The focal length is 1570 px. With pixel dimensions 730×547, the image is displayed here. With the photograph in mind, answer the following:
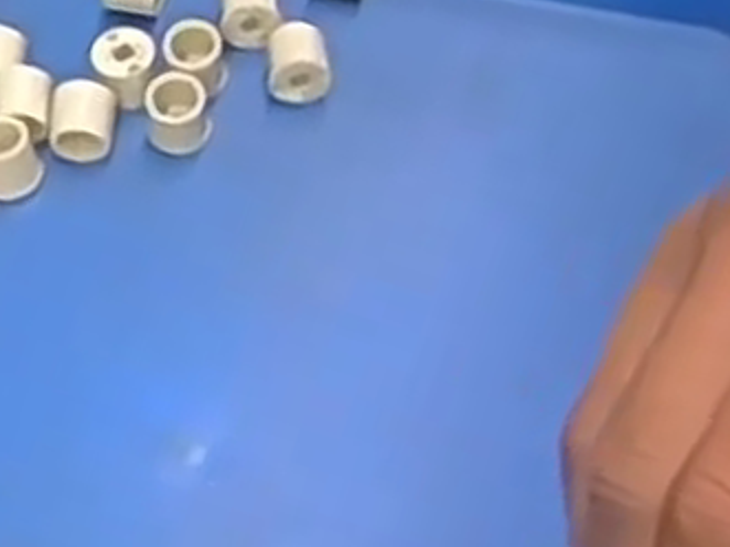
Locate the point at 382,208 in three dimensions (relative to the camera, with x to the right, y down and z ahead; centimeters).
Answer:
(0.5, -2.0, 49.4)

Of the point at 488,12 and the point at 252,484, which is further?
the point at 488,12

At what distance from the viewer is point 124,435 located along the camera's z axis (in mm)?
453

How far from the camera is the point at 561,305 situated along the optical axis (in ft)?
1.576

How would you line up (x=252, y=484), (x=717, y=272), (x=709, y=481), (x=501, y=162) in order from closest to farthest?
1. (x=709, y=481)
2. (x=717, y=272)
3. (x=252, y=484)
4. (x=501, y=162)

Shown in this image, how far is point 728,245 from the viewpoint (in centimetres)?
22.5

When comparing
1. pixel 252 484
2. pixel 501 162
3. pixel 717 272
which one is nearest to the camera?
pixel 717 272

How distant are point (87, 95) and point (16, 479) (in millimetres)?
124

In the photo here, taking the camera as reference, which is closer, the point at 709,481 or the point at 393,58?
the point at 709,481

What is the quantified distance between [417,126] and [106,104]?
10.0 cm

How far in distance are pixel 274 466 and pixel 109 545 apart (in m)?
0.052

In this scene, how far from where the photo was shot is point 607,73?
0.525 meters

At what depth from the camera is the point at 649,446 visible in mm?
210

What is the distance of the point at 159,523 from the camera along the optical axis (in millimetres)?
437

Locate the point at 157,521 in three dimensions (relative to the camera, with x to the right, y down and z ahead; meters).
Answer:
(-0.058, 0.070, 0.438)

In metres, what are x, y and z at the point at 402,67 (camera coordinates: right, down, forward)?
(0.012, -0.069, 0.526)

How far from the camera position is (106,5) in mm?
523

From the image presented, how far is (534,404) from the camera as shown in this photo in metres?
0.463

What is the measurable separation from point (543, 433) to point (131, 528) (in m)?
0.121

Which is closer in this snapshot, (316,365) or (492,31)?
(316,365)

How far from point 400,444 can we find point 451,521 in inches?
1.08

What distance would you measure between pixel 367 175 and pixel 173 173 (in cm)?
6.2

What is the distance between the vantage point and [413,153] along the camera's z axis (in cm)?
50.3
